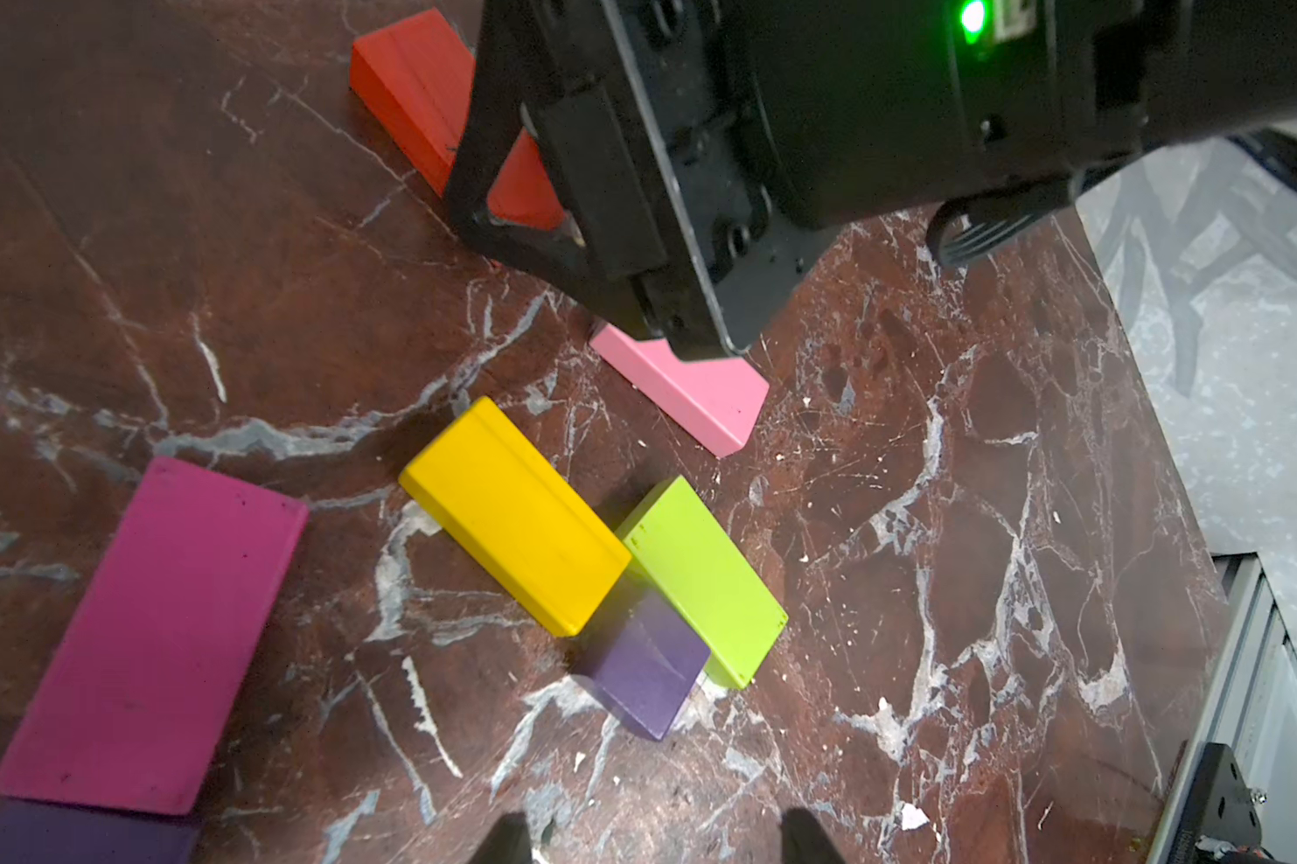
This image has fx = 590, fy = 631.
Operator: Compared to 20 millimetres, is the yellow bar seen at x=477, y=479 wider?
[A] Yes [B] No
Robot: A
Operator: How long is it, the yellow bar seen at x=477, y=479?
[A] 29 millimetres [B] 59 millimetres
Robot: B
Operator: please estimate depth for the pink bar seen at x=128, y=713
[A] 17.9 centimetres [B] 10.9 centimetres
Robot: B
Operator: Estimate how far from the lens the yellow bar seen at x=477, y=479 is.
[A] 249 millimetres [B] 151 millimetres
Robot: B
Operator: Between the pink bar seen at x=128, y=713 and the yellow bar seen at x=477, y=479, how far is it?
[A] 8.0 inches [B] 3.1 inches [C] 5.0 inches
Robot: B
